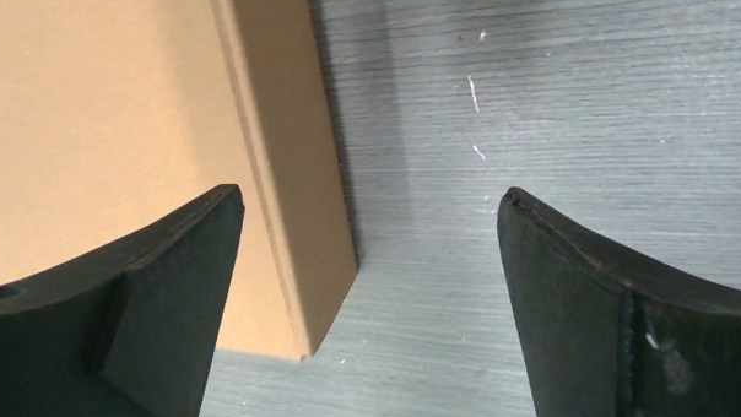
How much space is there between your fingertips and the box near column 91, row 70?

The fingertips are 12.4 centimeters from the box near column 91, row 70.

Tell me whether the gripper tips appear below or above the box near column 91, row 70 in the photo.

In the photo, the gripper tips are below the box near column 91, row 70.

